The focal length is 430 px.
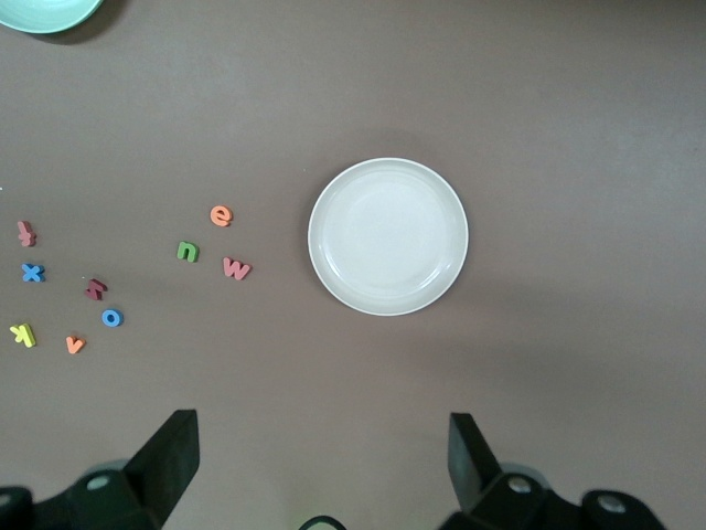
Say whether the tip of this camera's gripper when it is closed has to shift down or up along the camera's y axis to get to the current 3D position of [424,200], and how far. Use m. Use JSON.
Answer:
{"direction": "up", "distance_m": 0.143}

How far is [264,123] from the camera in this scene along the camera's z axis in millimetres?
532

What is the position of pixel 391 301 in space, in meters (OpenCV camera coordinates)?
(0.046, 0.046, 0.563)

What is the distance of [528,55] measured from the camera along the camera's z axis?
0.503 meters

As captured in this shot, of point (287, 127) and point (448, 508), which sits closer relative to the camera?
point (287, 127)

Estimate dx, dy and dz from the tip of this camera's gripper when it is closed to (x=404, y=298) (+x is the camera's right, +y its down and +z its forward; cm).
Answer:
(7.4, -1.8, 39.8)

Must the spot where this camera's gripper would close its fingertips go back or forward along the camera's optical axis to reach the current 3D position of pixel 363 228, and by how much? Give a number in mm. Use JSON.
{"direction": "forward", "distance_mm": 383}

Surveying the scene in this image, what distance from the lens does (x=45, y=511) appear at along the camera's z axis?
0.102 meters

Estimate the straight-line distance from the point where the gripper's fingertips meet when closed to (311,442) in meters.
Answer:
0.505

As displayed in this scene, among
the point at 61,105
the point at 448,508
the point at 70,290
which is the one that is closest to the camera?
the point at 61,105

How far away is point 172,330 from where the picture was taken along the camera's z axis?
59.7 cm

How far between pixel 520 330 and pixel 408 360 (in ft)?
0.511

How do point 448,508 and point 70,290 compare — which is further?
point 448,508

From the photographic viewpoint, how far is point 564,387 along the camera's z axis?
590mm

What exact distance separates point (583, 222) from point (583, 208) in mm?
18

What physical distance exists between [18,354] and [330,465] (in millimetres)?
483

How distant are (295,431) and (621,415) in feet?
1.524

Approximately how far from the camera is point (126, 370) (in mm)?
613

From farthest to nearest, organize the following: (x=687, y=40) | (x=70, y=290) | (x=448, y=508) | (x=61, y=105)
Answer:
(x=448, y=508) > (x=70, y=290) > (x=61, y=105) > (x=687, y=40)

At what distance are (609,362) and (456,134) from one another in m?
0.374

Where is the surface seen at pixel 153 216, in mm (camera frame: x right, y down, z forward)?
(-268, -66, 563)

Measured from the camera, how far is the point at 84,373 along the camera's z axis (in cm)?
61.7

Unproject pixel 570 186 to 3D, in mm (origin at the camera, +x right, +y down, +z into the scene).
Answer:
(270, -101, 533)

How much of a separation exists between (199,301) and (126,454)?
27.8cm

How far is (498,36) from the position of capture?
1.642 ft

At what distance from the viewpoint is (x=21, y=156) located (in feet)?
1.816

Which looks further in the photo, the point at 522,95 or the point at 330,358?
the point at 330,358
